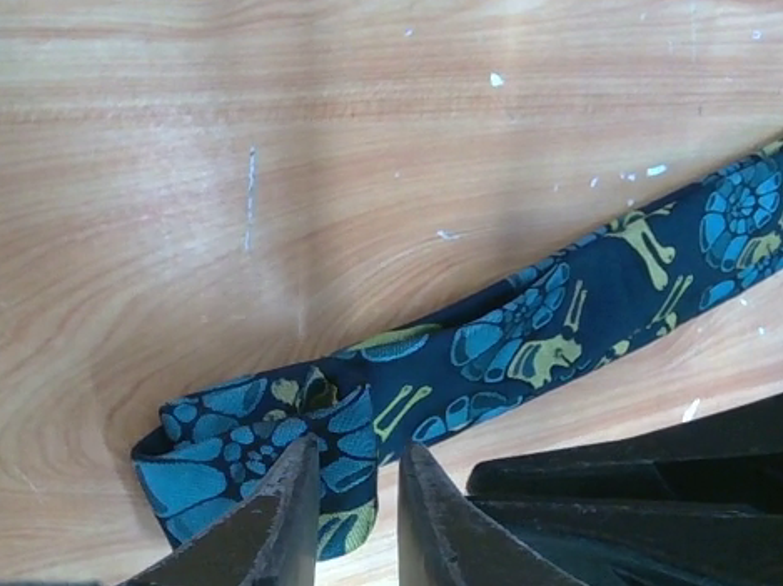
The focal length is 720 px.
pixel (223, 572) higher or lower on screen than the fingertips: Lower.
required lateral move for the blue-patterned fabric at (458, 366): Right.
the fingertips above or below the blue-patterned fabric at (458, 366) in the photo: Below.
